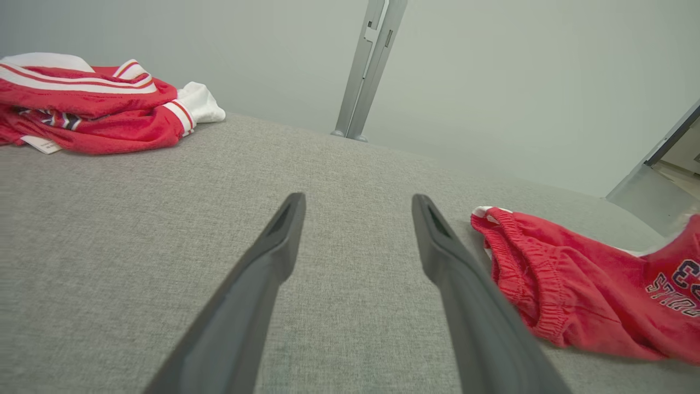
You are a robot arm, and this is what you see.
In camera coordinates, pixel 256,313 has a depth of six centimetres.
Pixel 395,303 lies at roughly nineteen centimetres from the camera.
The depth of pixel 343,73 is sixty-three centimetres.
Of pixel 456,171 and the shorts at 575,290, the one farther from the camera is pixel 456,171.
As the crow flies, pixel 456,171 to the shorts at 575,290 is twenty-five centimetres.
